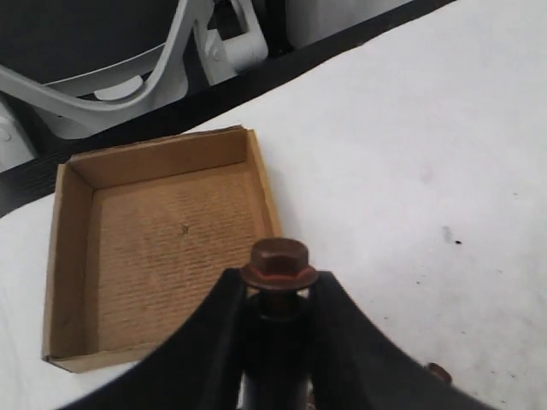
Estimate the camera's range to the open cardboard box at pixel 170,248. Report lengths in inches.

13.0 inches

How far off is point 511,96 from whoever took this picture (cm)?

40.4 centimetres

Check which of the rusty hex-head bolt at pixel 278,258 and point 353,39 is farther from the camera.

Point 353,39

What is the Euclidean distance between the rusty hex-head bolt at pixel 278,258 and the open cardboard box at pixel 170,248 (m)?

0.243 metres

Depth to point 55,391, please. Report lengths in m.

0.277 metres

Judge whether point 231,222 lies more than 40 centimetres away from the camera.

No

